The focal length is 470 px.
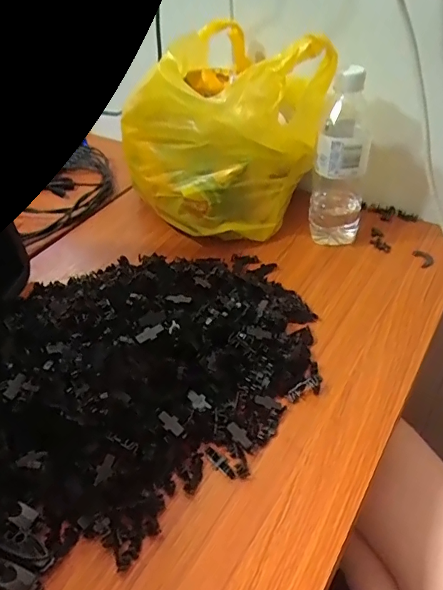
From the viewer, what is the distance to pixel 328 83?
21.39 inches

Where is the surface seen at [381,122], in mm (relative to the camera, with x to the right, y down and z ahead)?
(221, -238, 642)

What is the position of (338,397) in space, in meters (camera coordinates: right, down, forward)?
(0.112, 0.098, 0.447)

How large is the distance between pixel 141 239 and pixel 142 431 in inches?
13.87

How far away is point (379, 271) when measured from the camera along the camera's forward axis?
583mm

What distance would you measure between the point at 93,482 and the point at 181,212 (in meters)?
0.360

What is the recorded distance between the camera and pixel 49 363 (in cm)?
41.2

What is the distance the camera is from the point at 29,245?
69.3 centimetres

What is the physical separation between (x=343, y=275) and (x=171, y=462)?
328 millimetres

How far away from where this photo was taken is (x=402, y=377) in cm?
47.5

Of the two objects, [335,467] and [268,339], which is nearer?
[335,467]

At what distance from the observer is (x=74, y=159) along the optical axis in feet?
2.848

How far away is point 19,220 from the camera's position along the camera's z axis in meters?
0.729

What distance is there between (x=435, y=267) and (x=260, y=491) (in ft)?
1.184

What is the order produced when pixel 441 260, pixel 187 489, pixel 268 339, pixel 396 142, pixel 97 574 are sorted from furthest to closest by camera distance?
pixel 396 142
pixel 441 260
pixel 268 339
pixel 187 489
pixel 97 574

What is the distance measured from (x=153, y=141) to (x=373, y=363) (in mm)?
376

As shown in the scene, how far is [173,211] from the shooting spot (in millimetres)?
626

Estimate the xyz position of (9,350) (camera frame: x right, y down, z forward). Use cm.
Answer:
(-20.2, 5.3, 44.3)

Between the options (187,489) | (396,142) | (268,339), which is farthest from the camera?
(396,142)

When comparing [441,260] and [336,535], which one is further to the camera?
[441,260]

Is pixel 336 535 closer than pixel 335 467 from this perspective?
Yes

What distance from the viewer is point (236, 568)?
34.2cm

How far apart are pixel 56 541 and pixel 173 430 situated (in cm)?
12.1
